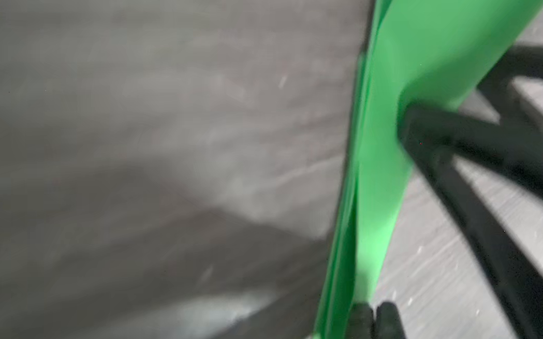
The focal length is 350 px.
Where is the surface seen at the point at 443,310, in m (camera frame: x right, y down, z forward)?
(0.076, 0.059, 0.147)

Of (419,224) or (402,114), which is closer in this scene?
(402,114)

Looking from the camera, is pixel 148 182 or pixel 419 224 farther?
pixel 419 224

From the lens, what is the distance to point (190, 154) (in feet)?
0.225

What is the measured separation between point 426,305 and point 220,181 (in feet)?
0.352

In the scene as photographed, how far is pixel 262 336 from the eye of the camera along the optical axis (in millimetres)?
92

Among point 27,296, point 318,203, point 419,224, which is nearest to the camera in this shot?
point 27,296

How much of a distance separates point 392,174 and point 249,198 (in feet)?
0.143

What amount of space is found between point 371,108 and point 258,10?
0.037 meters

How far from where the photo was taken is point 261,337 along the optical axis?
91mm

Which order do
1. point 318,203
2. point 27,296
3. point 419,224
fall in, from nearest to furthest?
point 27,296, point 318,203, point 419,224

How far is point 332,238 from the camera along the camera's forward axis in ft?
0.312

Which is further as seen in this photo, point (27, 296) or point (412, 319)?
point (412, 319)

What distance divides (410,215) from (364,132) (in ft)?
0.135

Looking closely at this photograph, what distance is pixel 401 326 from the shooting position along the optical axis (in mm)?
82

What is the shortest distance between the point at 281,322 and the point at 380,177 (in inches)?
1.69

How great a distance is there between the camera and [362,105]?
84 mm

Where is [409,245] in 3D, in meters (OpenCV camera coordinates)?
(0.048, 0.025, 0.117)

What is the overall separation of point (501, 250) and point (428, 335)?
8.1 cm

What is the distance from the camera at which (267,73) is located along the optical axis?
71 mm

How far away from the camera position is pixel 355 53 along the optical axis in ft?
0.263

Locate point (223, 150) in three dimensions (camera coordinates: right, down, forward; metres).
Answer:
(-0.008, -0.004, 0.072)

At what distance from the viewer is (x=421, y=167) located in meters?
0.090
